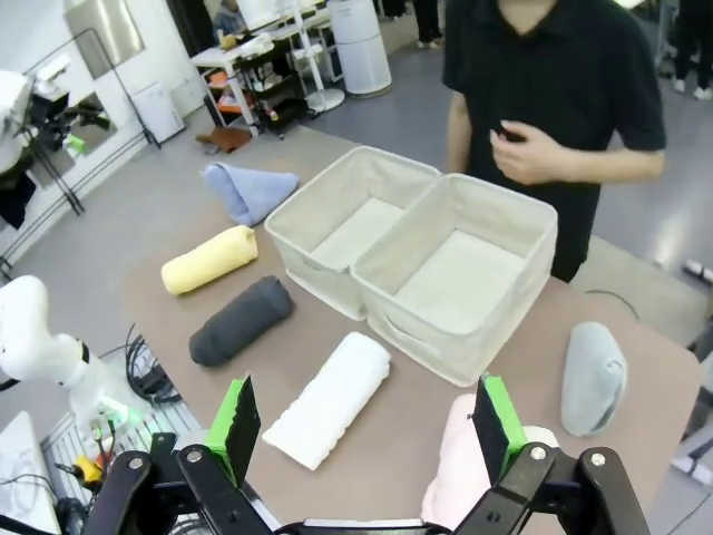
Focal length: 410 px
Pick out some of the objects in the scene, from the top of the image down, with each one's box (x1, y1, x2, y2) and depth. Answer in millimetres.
- white cylindrical air purifier: [328, 0, 391, 97]; 2727 mm
- white desk: [264, 9, 330, 40]; 2824 mm
- beige fabric storage bin: [265, 147, 440, 320]; 841 mm
- blue folded towel: [202, 163, 299, 227]; 905 mm
- beige fabric storage bin: [352, 175, 557, 387]; 713 mm
- yellow rolled towel: [162, 225, 257, 295]; 828 mm
- dark gray rolled towel: [189, 276, 294, 367]; 706 mm
- blue folded towel: [561, 322, 628, 437]; 385 mm
- white rolled towel: [262, 332, 390, 470]; 531 mm
- pink rolled towel: [421, 393, 491, 531]; 435 mm

